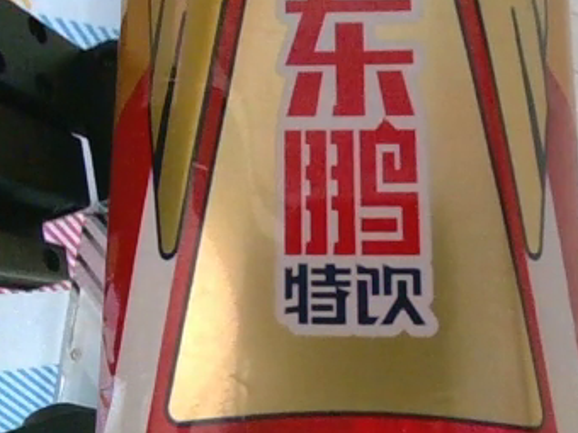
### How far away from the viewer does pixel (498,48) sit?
7.1 centimeters.

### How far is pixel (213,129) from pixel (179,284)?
1.6 centimeters.

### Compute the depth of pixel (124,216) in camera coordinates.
7.6 centimeters.

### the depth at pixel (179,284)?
6.8 centimeters.

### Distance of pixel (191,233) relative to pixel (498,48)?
3.8 centimeters.

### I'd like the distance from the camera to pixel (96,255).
62.8 centimeters.

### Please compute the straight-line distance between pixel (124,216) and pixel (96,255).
57.6 centimeters.

